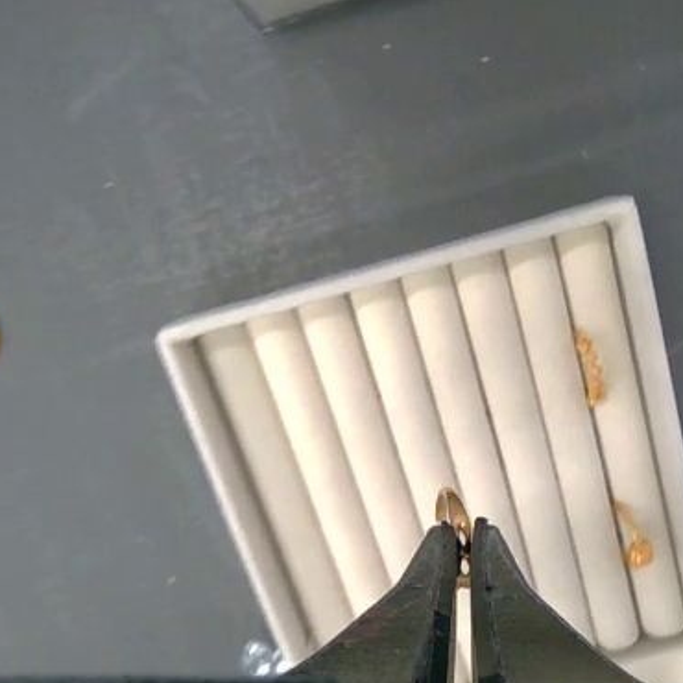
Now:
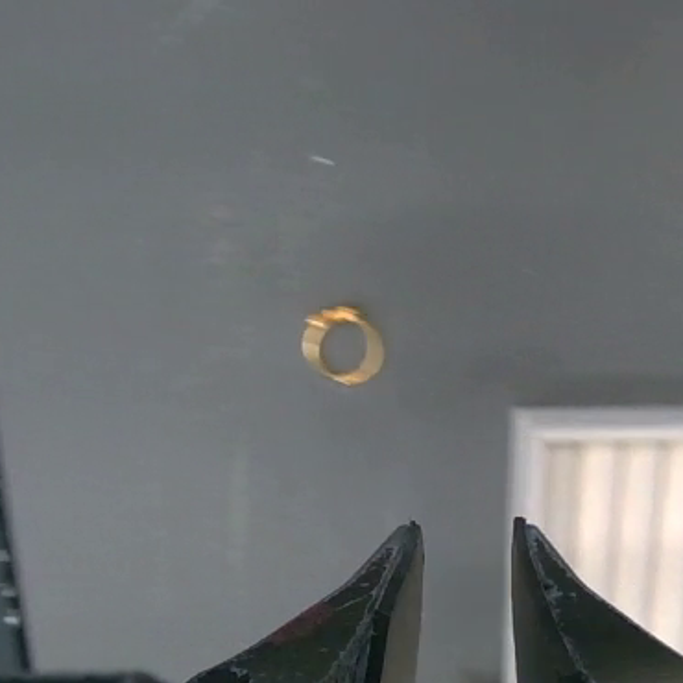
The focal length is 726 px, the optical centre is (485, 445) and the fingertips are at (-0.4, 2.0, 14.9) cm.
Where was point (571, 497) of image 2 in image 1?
[259, 396]
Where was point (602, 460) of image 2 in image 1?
[276, 346]
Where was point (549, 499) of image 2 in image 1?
[233, 406]
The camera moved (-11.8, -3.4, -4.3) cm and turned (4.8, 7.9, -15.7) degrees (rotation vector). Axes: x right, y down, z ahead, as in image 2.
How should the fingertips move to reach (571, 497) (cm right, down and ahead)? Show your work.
In image 1: (259, 396)
Lens distortion: small
With the camera's turn undone = (259, 396) rotated by (-4.8, -7.9, 15.7) degrees = (161, 379)
Shift in x = 161 - 571 = -410 px
Pixels from centre = 161 - 485 = -324 px
Depth = (focal length * move right - pixels from centre * move ahead) / shift = (726 * (-11.8) - (-324) * (-4.3)) / (-410) = (-8566.8 - 1393.2) / (-410) = -9960 / (-410) = 24.3 cm
Right of the camera = (x - centre x) * depth / focal length = (571 - 485) * 24.3 / 726 = 2.9 cm
Down from the camera = (y - centre y) * depth / focal length = (497 - 445) * 24.3 / 726 = 1.7 cm
Offset = (right, down, depth) - fingertips = (2.9, 1.7, 24.3) - (-0.4, 2.0, 14.9) = (3.3, -0.3, 9.4) cm
Would closing now pinch that exact spot? no
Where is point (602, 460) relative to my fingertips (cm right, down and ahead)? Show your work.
In image 1: (276, 346)
Lens distortion: small
With the camera's turn undone = (276, 346) rotated by (-4.8, -7.9, 15.7) degrees = (195, 335)
Shift in x = 195 - 602 = -407 px
Pixels from centre = 195 - 485 = -290 px
Depth = (focal length * move right - pixels from centre * move ahead) / shift = (726 * (-11.8) - (-290) * (-4.3)) / (-407) = (-8566.8 - 1247) / (-407) = -9813.8 / (-407) = 24.1 cm
Right of the camera = (x - centre x) * depth / focal length = (602 - 485) * 24.1 / 726 = 3.9 cm
Down from the camera = (y - centre y) * depth / focal length = (460 - 445) * 24.1 / 726 = 0.5 cm
Offset = (right, down, depth) - fingertips = (3.9, 0.5, 24.1) - (-0.4, 2.0, 14.9) = (4.3, -1.5, 9.2) cm
Would closing now pinch that exact spot? no
